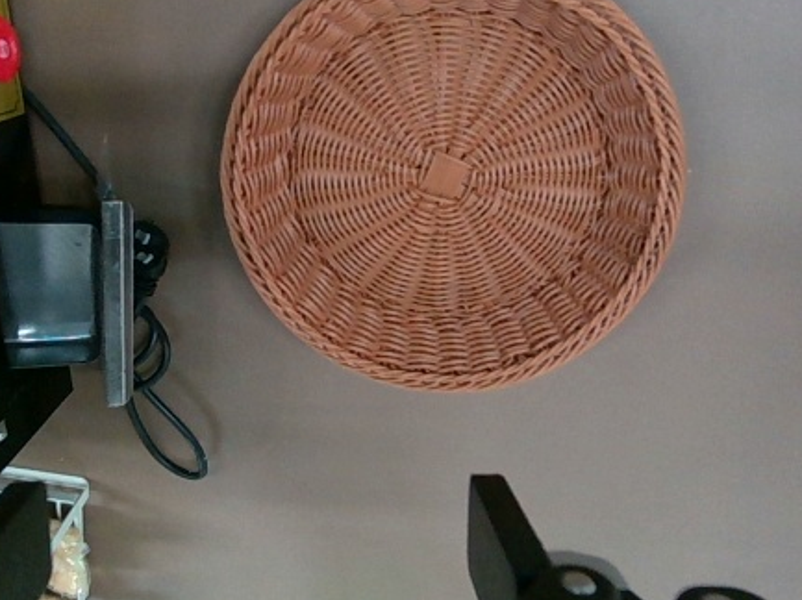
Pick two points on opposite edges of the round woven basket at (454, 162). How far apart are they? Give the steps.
Real size ≈ 29.1 cm
Edges: (221, 168), (682, 168)
Size in the image = 682 - 221 = 461 px
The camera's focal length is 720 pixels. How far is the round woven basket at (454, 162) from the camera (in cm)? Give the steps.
Distance = focal length * real size / size in the image = 720 * 29.1 / 461 = 45.4 cm
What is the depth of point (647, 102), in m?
0.43
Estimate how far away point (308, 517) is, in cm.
62.7
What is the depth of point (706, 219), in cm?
50.3
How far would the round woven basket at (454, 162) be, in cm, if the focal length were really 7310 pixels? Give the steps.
Distance = focal length * real size / size in the image = 7310 * 29.1 / 461 = 461.4 cm
